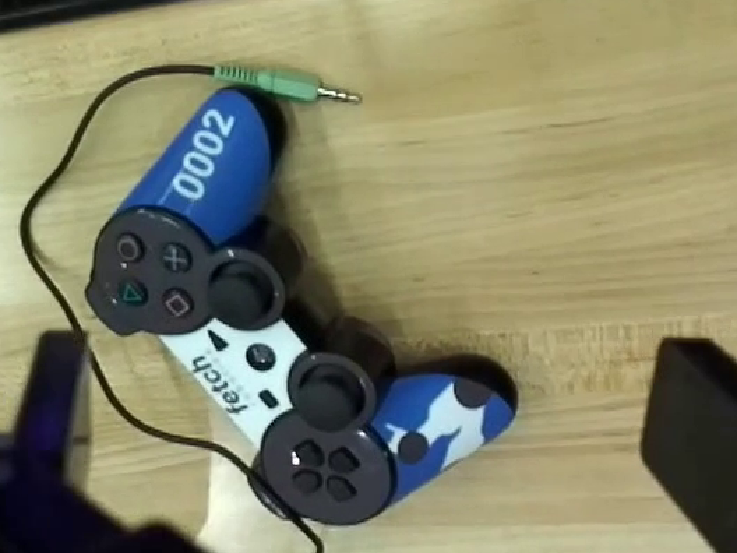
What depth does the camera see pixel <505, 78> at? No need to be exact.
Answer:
~352 millimeters
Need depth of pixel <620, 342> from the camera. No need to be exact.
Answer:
~376 millimeters
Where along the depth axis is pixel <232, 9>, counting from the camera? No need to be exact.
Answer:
~355 millimeters
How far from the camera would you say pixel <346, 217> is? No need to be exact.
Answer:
~371 millimeters
